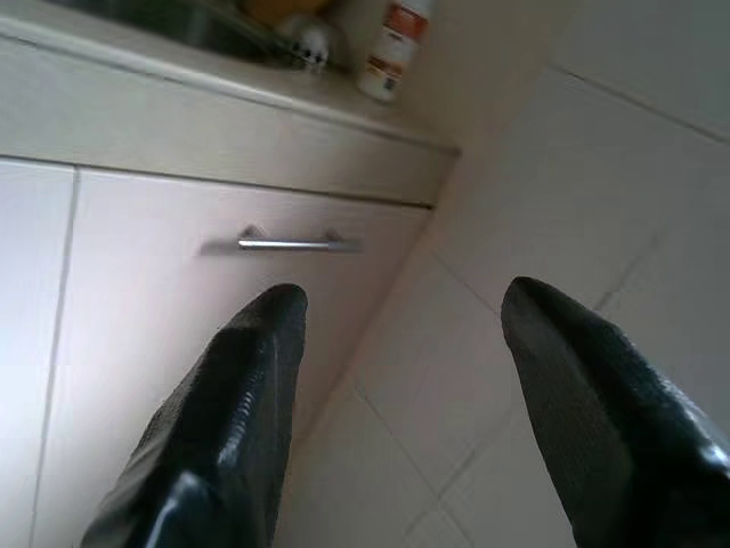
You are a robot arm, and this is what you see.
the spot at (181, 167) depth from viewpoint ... 14.8 in.
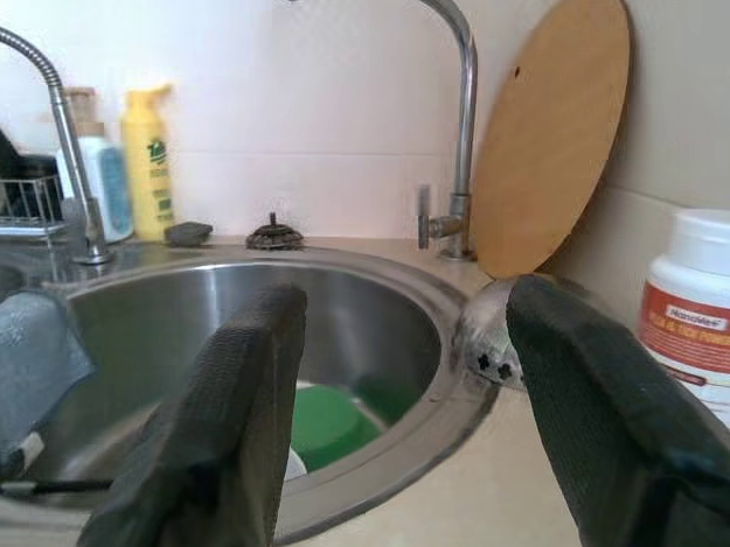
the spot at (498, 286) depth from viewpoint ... 14.4 in.
